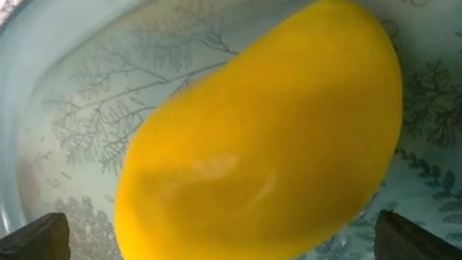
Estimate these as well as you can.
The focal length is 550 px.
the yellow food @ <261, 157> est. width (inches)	2.2
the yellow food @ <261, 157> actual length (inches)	4.0
